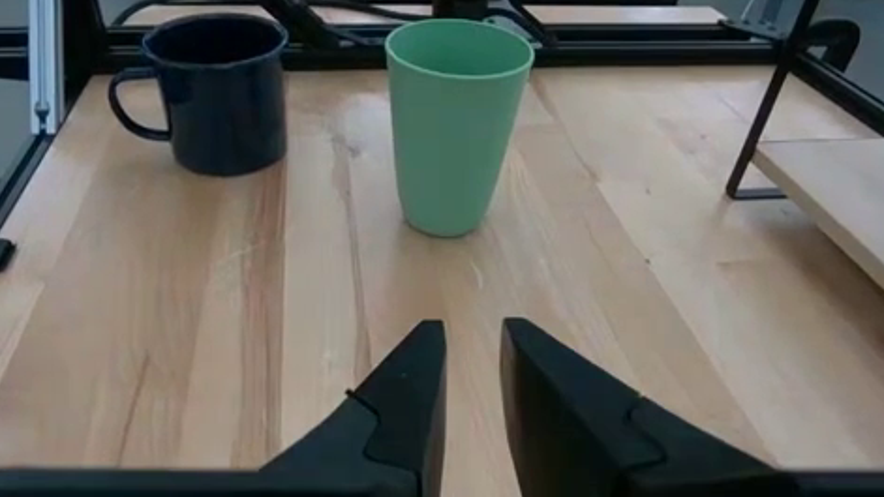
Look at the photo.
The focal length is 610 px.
From the image, the width of the green cup at (460, 60) is estimated at 0.069 m.
The distance between the lens and the green cup at (460, 60) is 0.391 m.
A straight line from the green cup at (460, 60) to the black mug at (214, 66) would be 0.159 m long.
At its longest, the green cup at (460, 60) measures roughly 0.137 m.
